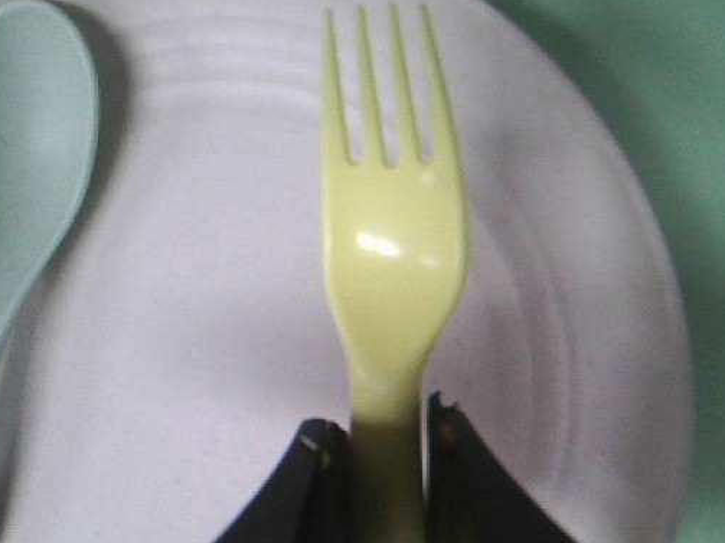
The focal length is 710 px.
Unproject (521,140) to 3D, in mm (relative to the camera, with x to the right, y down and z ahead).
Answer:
(36, -30, 162)

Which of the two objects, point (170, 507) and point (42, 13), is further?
point (170, 507)

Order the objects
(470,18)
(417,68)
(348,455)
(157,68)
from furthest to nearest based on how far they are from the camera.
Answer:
(157,68) > (470,18) > (417,68) > (348,455)

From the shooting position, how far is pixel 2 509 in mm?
196

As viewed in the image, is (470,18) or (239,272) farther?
(239,272)

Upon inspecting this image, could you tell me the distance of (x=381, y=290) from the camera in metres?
0.112

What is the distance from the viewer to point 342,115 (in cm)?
11.6

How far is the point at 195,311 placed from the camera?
187mm

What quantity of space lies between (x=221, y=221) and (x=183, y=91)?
0.034 meters

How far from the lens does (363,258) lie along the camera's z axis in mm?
113

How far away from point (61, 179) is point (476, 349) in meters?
0.112

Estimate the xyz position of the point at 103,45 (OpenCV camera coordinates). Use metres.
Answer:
(-0.064, -0.056, 0.178)

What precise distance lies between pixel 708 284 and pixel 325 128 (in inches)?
4.39

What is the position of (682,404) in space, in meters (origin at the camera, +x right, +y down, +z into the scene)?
(0.068, 0.028, 0.152)

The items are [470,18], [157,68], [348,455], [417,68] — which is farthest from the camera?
[157,68]

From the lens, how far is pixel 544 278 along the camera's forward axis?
17.4 cm

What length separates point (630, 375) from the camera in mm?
160

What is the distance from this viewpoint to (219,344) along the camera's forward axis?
187 mm

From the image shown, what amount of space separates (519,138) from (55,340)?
0.431 feet

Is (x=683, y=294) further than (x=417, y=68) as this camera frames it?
Yes

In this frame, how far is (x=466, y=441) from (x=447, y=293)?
2.3 centimetres

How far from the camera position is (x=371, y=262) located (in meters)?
0.113

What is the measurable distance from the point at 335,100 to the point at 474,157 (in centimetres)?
6.1
